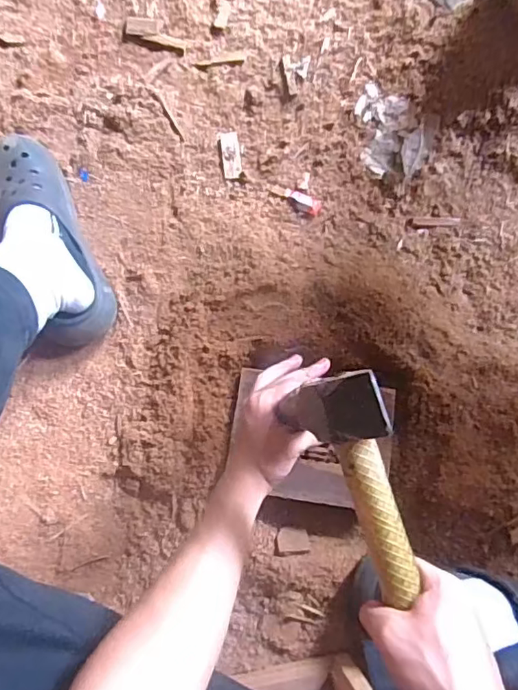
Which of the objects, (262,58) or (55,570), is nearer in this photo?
(55,570)

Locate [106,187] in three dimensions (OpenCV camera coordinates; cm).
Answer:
(-19.8, -20.3, 69.6)

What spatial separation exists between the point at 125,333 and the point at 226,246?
16.4cm

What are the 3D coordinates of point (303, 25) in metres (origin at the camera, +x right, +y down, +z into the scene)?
(0.061, -0.436, 0.743)

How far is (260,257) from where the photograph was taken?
2.156ft

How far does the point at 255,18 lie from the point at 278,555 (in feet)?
2.304

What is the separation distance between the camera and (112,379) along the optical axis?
0.651 m

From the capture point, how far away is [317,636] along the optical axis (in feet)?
1.996

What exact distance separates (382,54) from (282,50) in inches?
5.25

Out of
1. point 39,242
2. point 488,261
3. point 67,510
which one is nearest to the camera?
point 39,242

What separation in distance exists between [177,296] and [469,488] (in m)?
0.415

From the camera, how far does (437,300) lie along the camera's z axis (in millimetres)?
671

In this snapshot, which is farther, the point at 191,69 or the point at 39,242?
the point at 191,69

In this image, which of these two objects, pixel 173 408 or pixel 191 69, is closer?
pixel 173 408

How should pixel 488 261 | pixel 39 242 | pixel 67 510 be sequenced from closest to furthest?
1. pixel 39 242
2. pixel 67 510
3. pixel 488 261

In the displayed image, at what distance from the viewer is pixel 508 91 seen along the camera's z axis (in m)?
0.688

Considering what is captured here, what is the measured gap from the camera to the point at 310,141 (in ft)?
2.320

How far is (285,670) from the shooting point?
600 mm

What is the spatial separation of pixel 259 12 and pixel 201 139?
0.671 ft

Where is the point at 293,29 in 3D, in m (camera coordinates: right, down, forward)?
(0.046, -0.429, 0.744)

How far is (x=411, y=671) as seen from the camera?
325 millimetres

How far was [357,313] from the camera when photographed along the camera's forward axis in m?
0.640

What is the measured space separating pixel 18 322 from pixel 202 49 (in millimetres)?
480
